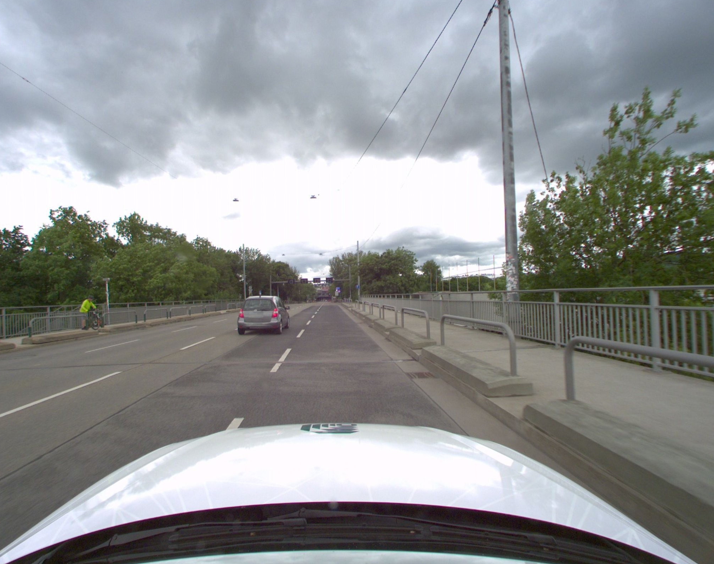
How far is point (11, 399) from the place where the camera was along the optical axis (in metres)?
4.84

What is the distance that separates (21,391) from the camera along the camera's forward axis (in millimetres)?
5222

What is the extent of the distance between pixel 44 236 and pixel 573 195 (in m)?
48.2

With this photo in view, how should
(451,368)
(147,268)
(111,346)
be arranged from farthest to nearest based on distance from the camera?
(147,268), (111,346), (451,368)

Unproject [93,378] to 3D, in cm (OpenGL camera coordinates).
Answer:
(-501, -182, -600)

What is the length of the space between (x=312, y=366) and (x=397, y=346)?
11.2 ft

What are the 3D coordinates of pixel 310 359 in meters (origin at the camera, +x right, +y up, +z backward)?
(-1.17, -1.87, -8.20)

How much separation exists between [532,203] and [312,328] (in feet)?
32.4

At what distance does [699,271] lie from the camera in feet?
33.1

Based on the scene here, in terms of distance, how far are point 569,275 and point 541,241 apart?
4.78 ft

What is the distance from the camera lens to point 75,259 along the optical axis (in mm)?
38764

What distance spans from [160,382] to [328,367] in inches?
127

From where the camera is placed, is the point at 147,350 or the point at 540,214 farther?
the point at 540,214

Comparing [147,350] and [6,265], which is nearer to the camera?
[147,350]

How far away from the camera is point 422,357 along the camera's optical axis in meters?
7.70

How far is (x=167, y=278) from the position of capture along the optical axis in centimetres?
3265

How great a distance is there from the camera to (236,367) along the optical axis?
7210mm

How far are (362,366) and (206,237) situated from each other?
64.3 m

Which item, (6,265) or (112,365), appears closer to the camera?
(112,365)

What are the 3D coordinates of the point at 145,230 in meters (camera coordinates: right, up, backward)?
(-32.52, 7.65, -49.78)

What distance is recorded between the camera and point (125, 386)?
556 centimetres

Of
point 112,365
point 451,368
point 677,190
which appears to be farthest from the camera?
point 677,190

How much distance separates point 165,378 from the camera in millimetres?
6122
